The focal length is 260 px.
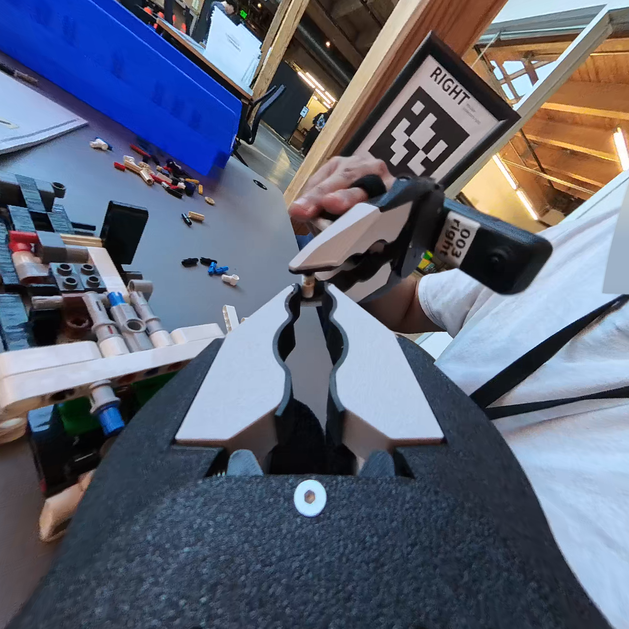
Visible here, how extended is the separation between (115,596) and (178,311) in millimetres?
185

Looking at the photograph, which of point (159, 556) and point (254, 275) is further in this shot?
point (254, 275)

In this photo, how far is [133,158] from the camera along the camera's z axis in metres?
0.306

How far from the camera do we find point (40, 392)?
2.80 inches

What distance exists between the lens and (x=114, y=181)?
266 mm

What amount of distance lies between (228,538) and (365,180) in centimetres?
18.6

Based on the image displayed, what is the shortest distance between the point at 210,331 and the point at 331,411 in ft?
0.240

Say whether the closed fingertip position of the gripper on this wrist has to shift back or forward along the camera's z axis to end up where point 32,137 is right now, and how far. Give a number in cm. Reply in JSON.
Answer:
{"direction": "forward", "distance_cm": 7.8}

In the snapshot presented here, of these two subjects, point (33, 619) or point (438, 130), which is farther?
point (438, 130)

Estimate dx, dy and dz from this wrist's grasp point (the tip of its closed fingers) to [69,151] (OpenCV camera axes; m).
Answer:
(-0.236, -0.142, 0.101)

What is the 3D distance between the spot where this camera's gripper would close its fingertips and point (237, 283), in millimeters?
147

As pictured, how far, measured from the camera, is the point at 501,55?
318.9 cm

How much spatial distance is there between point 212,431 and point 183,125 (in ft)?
1.482

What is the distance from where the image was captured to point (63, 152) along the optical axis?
249 mm

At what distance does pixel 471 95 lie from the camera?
521 mm

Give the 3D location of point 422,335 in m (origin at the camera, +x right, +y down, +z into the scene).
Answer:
(0.848, 0.168, 2.066)

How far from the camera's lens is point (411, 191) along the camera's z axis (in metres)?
0.171

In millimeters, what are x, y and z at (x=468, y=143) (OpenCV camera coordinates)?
(319, -352, 544)

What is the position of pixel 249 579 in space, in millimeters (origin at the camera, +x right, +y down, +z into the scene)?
(-10, 41, 41)

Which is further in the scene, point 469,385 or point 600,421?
point 469,385

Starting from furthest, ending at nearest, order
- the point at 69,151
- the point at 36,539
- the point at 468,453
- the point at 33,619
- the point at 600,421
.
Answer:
the point at 69,151, the point at 600,421, the point at 36,539, the point at 468,453, the point at 33,619

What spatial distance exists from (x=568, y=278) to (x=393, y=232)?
22.7cm

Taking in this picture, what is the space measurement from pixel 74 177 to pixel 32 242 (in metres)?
0.165

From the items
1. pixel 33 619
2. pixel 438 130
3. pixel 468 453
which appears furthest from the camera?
pixel 438 130

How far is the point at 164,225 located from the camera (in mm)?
265

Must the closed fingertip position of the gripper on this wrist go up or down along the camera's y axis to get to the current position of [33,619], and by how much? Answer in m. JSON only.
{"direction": "down", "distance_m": 0.060}

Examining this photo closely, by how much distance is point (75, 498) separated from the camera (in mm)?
86
